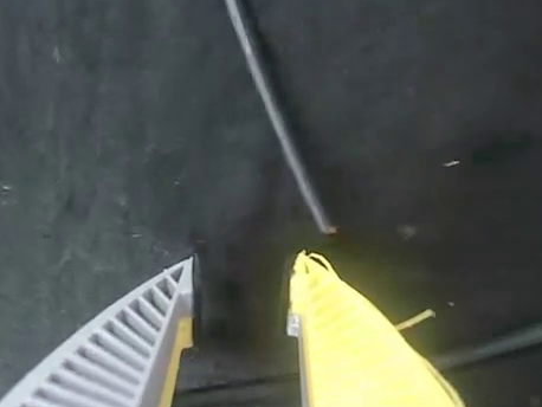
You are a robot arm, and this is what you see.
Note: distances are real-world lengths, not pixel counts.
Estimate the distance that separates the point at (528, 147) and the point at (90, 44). Approx. 10.3 cm.
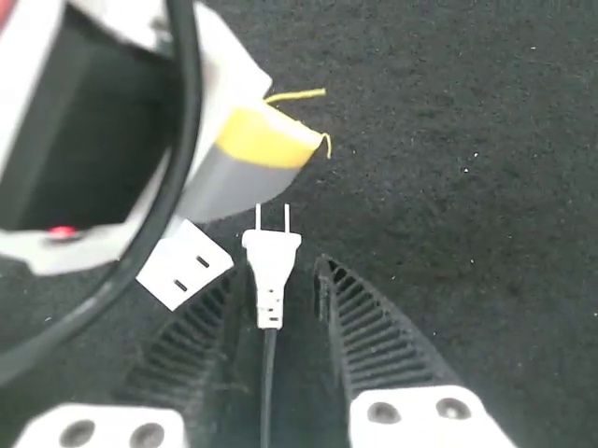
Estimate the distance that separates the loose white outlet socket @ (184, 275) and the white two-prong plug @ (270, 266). Approx. 6.3 cm.
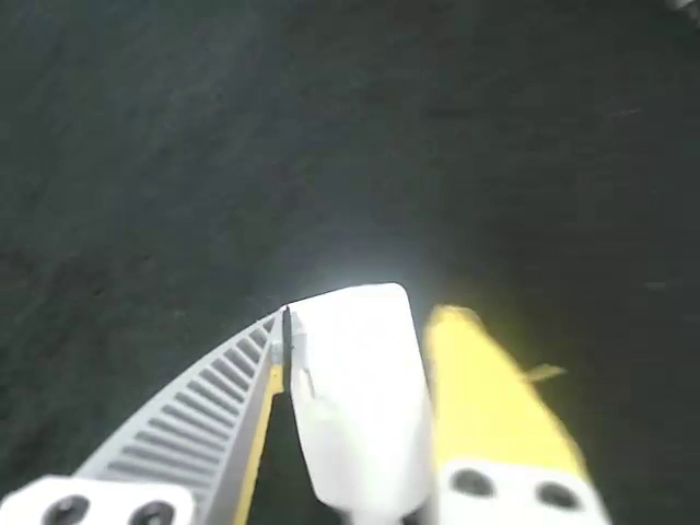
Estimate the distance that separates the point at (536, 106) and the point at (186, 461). Approx. 13.2 cm.
